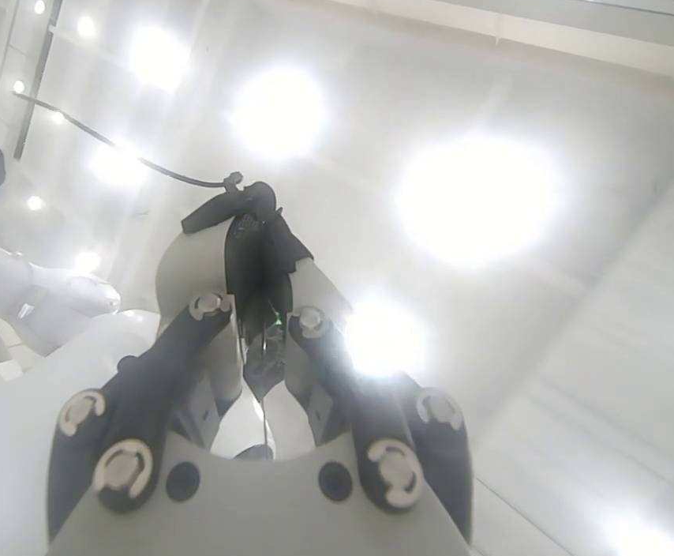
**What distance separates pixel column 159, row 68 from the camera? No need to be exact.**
115 in.

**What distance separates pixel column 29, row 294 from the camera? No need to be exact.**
17 in.

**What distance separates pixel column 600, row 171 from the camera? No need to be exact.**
83 in.

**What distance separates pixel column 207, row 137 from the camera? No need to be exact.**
114 in.

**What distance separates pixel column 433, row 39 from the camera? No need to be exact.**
85 in.

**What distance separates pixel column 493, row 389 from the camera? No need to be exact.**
95 in.

